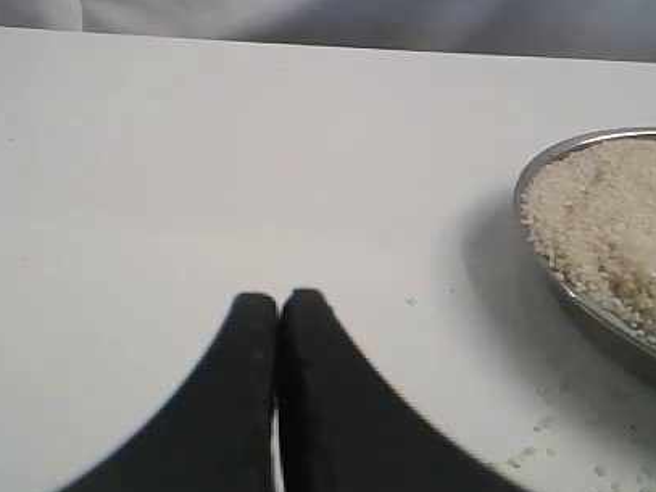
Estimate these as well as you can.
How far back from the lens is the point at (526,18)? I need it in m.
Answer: Estimated at 0.829 meters.
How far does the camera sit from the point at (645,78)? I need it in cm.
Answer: That's 64.4 centimeters.
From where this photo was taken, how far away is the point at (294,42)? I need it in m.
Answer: Maybe 0.809 meters.
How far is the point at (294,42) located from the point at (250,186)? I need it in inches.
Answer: About 14.6 inches apart.
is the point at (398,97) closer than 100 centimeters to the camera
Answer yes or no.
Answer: yes
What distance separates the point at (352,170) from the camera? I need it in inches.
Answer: I'd say 19.9 inches.
